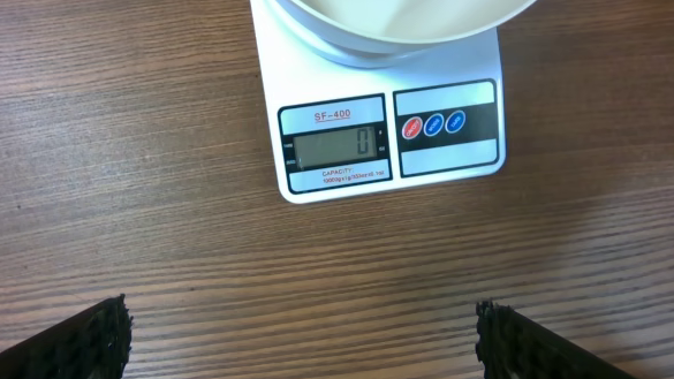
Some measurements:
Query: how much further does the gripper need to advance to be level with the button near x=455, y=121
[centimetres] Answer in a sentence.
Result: The button near x=455, y=121 lies ahead of the gripper tips, along the gripper axis, by 16.4 cm.
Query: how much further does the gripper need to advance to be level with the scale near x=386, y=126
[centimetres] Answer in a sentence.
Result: The scale near x=386, y=126 lies ahead of the gripper tips, along the gripper axis, by 16.0 cm.
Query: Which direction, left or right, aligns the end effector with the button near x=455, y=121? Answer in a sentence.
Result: Measured against the claw, the button near x=455, y=121 lies right.
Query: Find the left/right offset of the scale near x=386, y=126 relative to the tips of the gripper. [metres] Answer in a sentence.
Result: In the left-right direction, the scale near x=386, y=126 is displaced from the claw by 0.048 m right.
